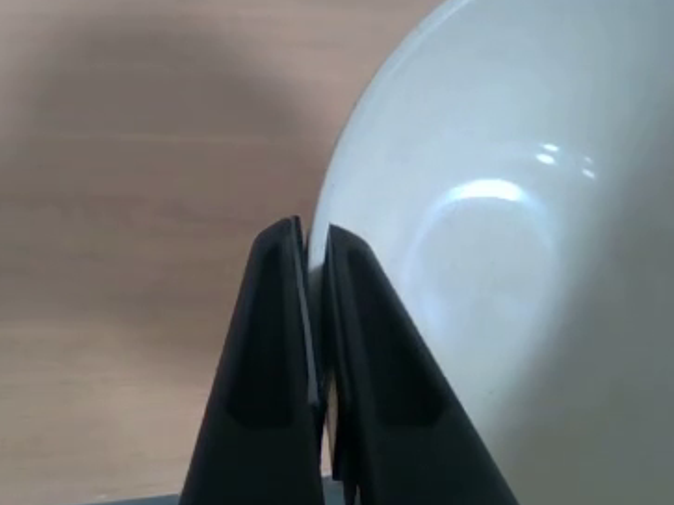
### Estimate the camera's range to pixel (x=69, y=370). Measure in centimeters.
23.0

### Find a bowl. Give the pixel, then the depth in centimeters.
(x=602, y=266), 20.2 centimeters

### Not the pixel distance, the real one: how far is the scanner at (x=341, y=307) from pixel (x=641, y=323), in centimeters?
Not in this picture

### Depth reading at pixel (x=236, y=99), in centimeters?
29.3

